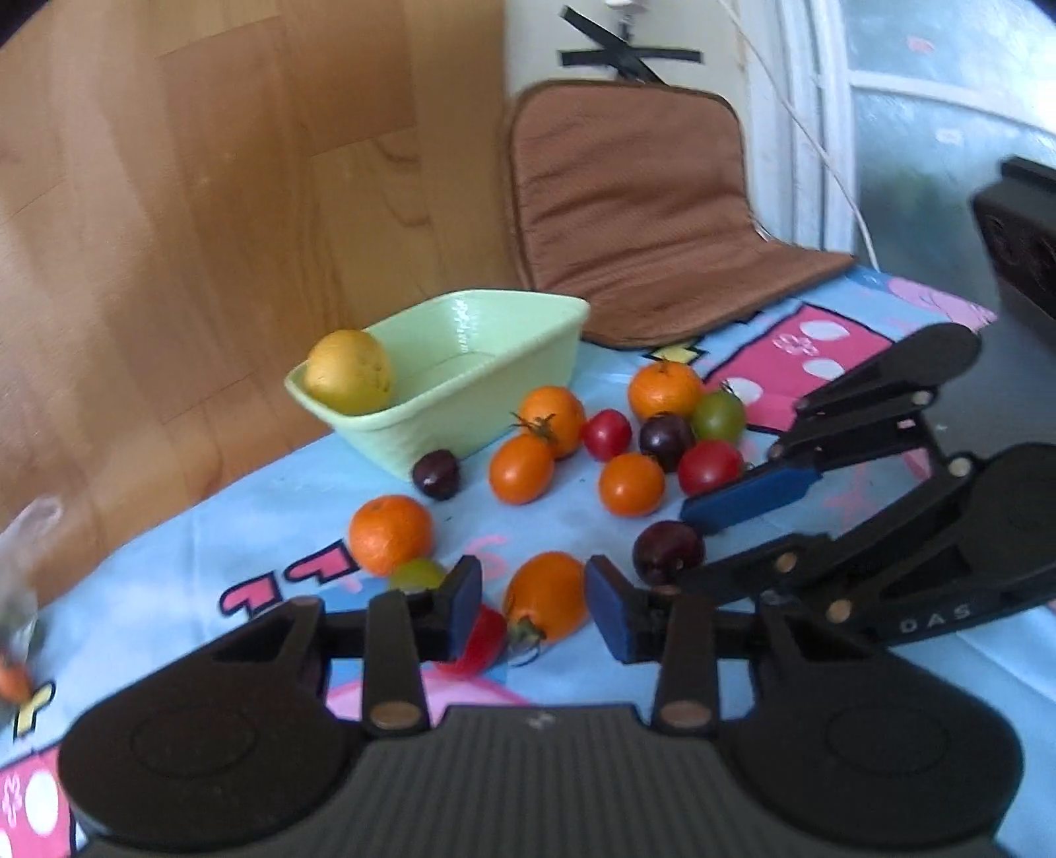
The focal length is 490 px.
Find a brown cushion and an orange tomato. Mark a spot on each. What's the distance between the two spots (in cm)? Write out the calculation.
Brown cushion: at (628, 195), depth ≈ 43.7 cm
Orange tomato: at (632, 484), depth ≈ 20.1 cm
Difference in the image plane ≈ 27.5 cm
Depth difference = 43.7 - 20.1 = 23.6 cm
Straight-line distance = √(difference in the image plane² + depth difference²) = √(27.5² + 23.6²) = 36.2 cm
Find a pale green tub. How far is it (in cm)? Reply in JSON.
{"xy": [526, 346], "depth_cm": 25.4}
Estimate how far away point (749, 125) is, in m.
0.521
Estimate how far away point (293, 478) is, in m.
0.285
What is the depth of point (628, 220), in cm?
45.1
